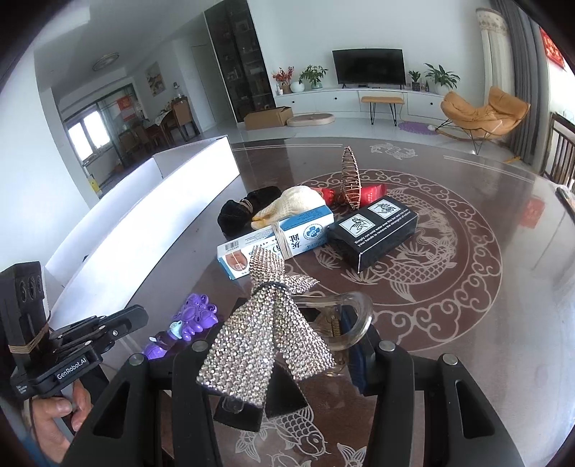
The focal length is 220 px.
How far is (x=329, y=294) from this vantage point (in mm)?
221

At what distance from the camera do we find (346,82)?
2013mm

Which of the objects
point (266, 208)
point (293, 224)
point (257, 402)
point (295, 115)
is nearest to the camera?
point (257, 402)

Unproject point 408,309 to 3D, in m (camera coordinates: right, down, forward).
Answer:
(0.114, 0.060, 0.187)

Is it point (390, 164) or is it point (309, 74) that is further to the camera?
point (309, 74)

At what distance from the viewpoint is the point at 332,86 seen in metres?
2.233

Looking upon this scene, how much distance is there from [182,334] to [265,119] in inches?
113.49

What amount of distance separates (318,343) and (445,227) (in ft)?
0.875

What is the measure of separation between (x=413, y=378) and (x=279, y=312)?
60 millimetres

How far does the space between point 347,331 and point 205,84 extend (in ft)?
15.166

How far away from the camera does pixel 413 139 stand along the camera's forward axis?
5.417 feet

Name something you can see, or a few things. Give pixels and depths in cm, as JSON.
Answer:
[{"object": "rhinestone hair clip", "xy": [266, 338], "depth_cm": 8.2}]

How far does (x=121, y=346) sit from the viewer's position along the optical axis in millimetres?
213

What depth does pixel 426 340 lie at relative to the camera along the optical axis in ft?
0.527

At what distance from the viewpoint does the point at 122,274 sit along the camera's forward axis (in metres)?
0.256

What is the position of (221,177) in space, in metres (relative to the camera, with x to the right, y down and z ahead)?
(-0.143, -0.146, 0.429)

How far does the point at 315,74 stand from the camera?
2.180m

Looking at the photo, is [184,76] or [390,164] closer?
[390,164]
